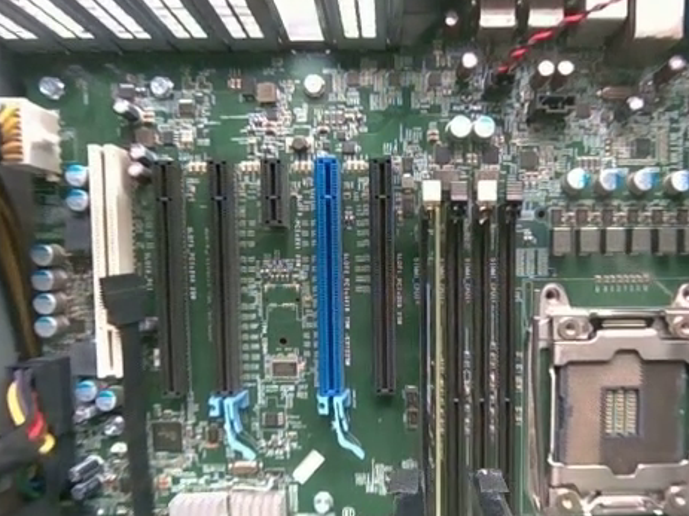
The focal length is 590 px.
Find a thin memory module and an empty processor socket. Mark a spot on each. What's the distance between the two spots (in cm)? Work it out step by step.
Thin memory module: pixel (438, 391), depth ≈ 23.4 cm
Empty processor socket: pixel (618, 406), depth ≈ 23.8 cm
Offset in the image plane ≈ 7.4 cm
Depth offset = 23.8 − 23.4 = 0.4 cm
Straight-line distance = √(offset in the image plane² + depth offset²) = √(7.4² + 0.4²) = 7.4 cm
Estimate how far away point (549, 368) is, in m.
0.237
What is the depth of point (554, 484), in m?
0.236
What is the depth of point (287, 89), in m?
0.228
